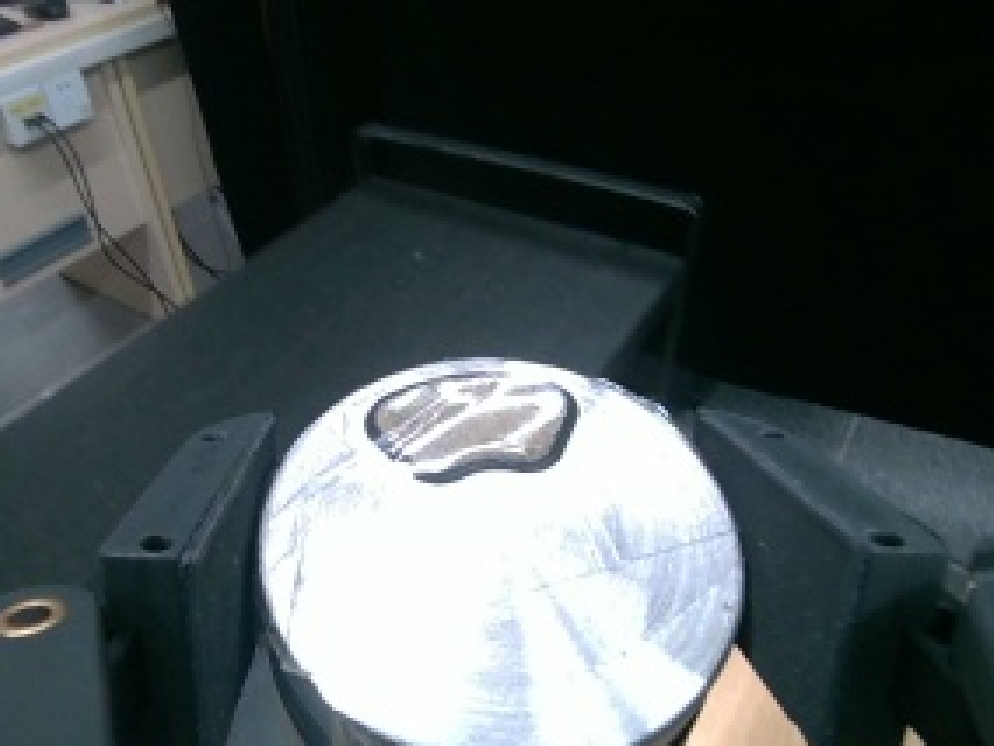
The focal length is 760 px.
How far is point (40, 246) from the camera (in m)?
1.615
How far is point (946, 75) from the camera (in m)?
0.816
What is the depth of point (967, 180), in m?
0.850
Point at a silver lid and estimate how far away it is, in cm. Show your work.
Location: (502, 562)
Edges: (264, 586), (743, 586)
Size in the image = 743 - 264 = 479 px
True size ≈ 5.2 cm
Depth = focal length × true size / size in the image = 760 × 5.2 / 479 = 8.3 cm
